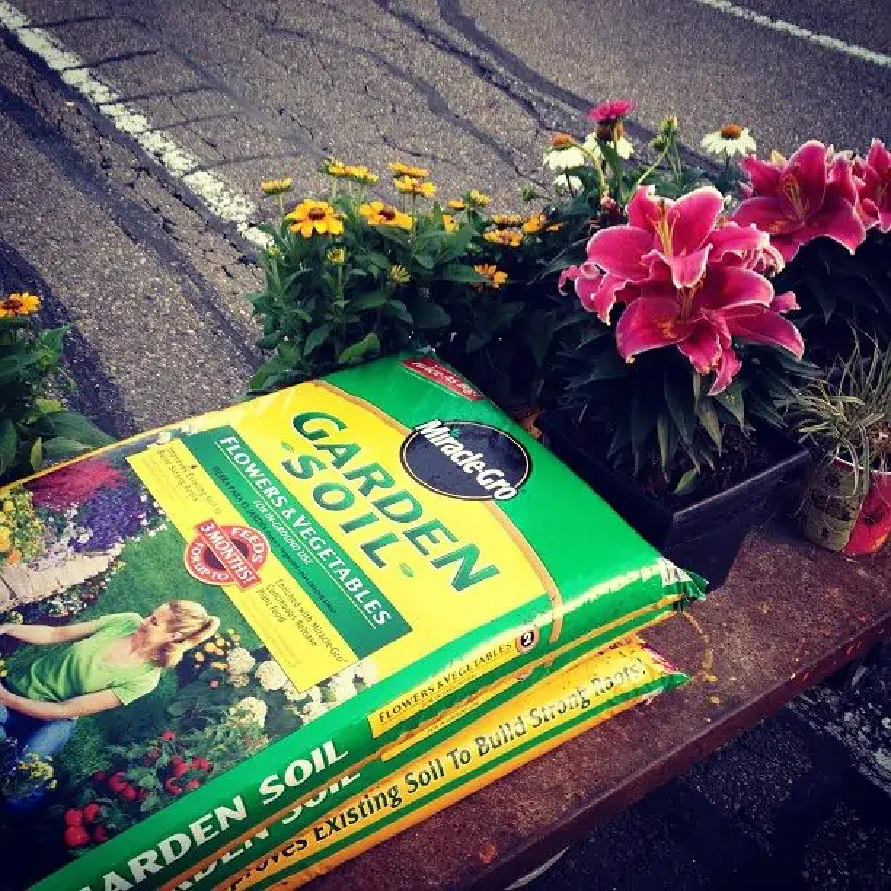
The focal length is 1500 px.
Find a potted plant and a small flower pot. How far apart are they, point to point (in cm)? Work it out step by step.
Potted plant: at (673, 353), depth ≈ 134.3 cm
Small flower pot: at (690, 523), depth ≈ 138.3 cm
Difference in the image plane ≈ 15.6 cm
Depth difference = 138.3 - 134.3 = 4.0 cm
Straight-line distance = √(difference in the image plane² + depth difference²) = √(15.6² + 4.0²) = 16.1 cm
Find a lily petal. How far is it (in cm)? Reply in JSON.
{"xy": [805, 179], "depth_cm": 144.5}
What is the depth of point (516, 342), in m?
1.561
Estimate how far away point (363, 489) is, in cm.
133.8
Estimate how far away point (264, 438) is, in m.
1.380
